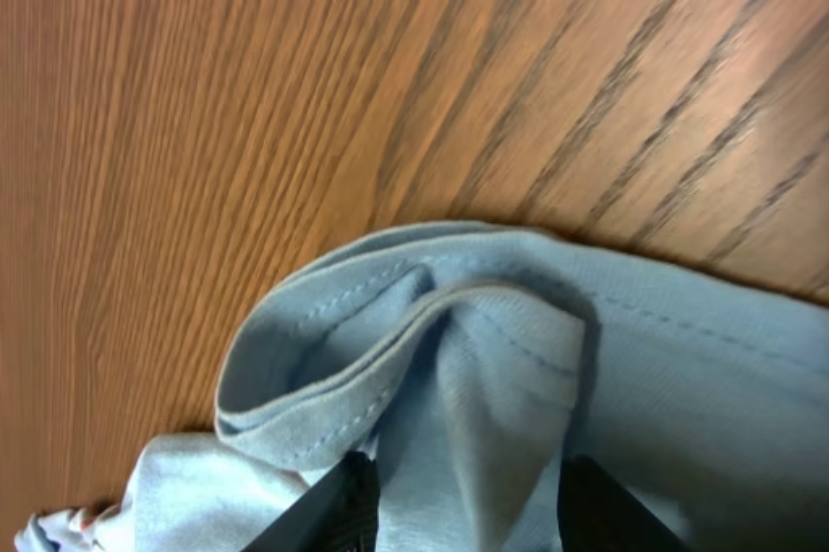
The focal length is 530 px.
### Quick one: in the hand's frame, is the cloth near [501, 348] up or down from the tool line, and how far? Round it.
Up 1in.

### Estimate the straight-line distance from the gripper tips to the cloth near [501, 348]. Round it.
1in.

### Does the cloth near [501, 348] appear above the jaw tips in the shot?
Yes.

